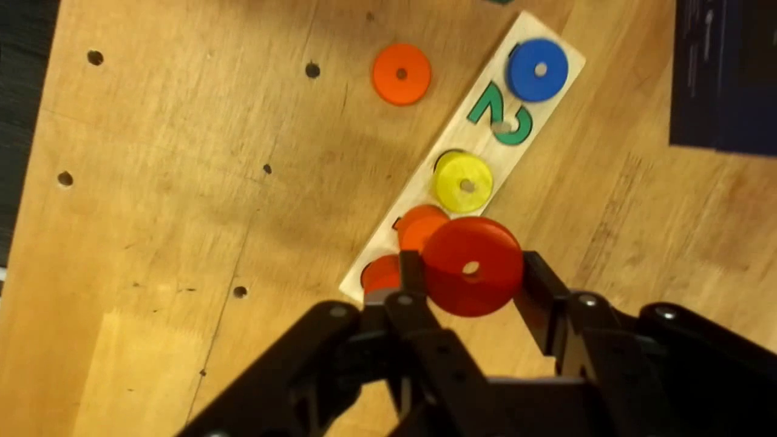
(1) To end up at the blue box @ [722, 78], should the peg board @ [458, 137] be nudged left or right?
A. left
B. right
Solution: B
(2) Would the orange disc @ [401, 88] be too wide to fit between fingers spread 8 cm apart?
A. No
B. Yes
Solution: A
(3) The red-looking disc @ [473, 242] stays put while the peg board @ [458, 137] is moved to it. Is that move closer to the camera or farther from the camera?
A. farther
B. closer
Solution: B
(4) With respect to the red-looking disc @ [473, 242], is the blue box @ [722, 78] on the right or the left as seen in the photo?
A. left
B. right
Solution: B
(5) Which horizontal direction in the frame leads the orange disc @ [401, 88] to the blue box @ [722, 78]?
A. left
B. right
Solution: B
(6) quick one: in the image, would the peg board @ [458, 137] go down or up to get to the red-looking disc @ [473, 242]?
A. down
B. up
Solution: A
